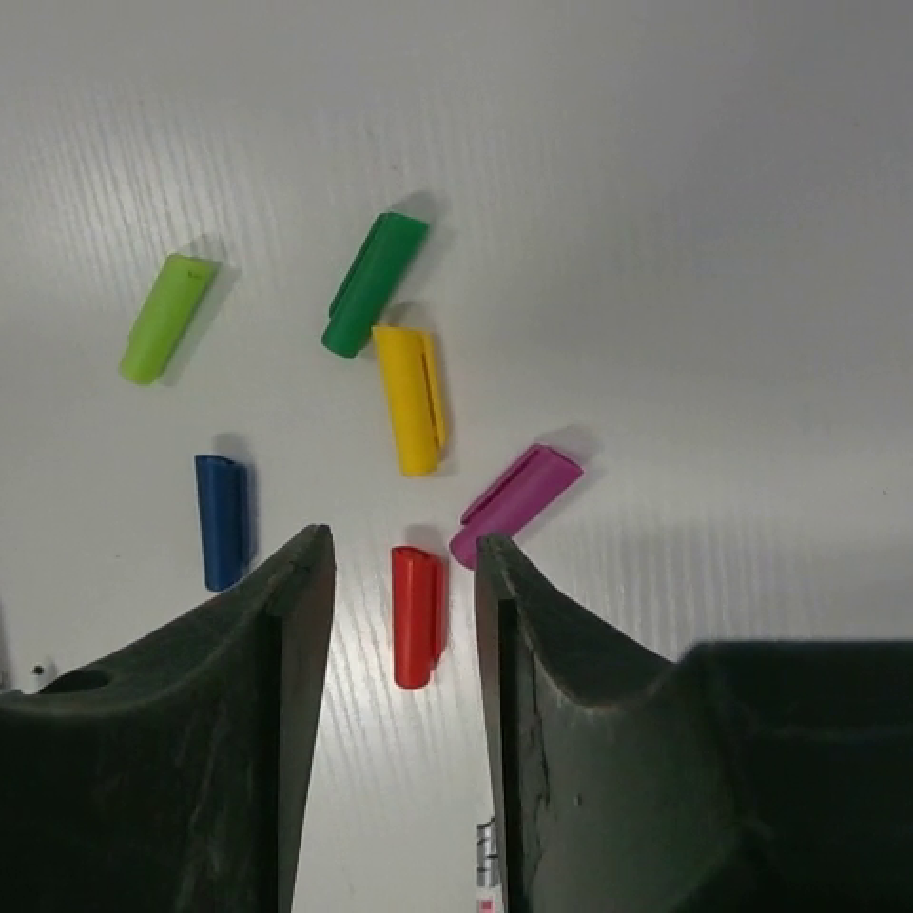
Can you estimate how wide the dark green cap at (x=394, y=238) actually is (millimeters)? Number only.

13

What's the yellow-capped pen's width (millimeters)? Number only.

15

The red cap at (x=421, y=579) width (millimeters)? Number only.

15

How far away does the red cap at (x=421, y=579) sit from the point where this was shot (millimeters)? Number only.

210

